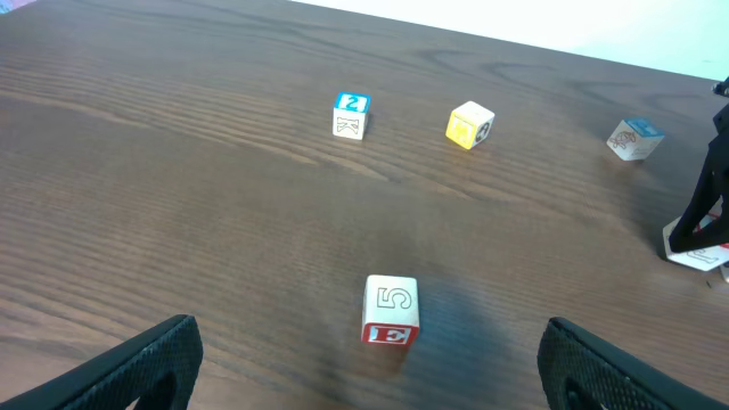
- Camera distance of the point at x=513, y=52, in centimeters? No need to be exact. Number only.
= 52
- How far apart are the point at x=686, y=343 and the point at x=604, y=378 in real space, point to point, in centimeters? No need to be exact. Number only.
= 24
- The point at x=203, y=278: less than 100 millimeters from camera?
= No.
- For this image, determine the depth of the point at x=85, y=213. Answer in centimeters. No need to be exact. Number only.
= 26
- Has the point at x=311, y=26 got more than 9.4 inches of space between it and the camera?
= Yes.
